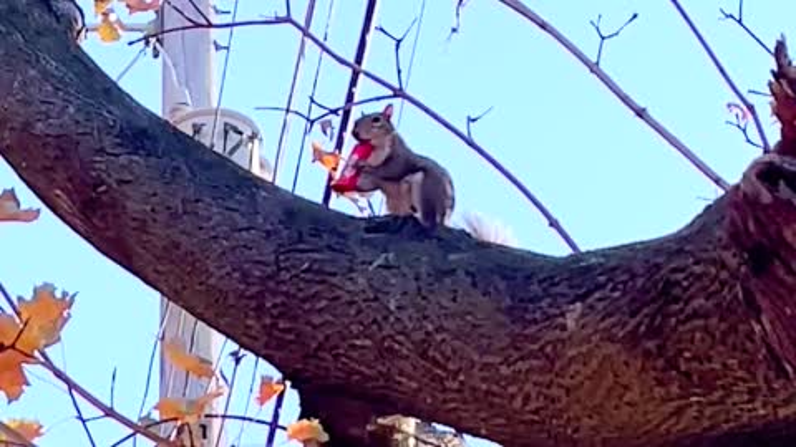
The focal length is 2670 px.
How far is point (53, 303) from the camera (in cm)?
316.8
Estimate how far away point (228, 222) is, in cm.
311.2
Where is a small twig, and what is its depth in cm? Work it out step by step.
Position in the image: (325, 108)
Endpoints: (256, 110), (398, 96)
Size in pixels = √((398 − 256)² + (110 − 96)²) = 143 px
Actual size ≈ 21.9 cm
Depth = focal length × actual size ÷ size in pixels = 2670 × 21.9 ÷ 143 = 408.9 cm
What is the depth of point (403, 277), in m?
3.032
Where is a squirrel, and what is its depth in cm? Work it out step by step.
Position in the image: (402, 173)
Endpoints: (357, 120), (446, 224)
Size in pixels = √((446 − 357)² + (224 − 120)²) = 137 px
Actual size ≈ 19.9 cm
Depth = focal length × actual size ÷ size in pixels = 2670 × 19.9 ÷ 137 = 387.8 cm
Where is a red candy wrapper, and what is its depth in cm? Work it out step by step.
Position in the image: (350, 171)
Endpoints: (339, 192), (365, 143)
Size in pixels = √((365 − 339)² + (192 − 143)²) = 55 px
Actual size ≈ 8.3 cm
Depth = focal length × actual size ÷ size in pixels = 2670 × 8.3 ÷ 55 = 402.9 cm
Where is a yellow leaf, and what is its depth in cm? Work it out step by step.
Position in the image: (43, 318)
Endpoints: (27, 353), (53, 287)
Size in pixels = √((53 − 27)² + (353 − 287)²) = 71 px
Actual size ≈ 8.4 cm
Depth = focal length × actual size ÷ size in pixels = 2670 × 8.4 ÷ 71 = 315.9 cm
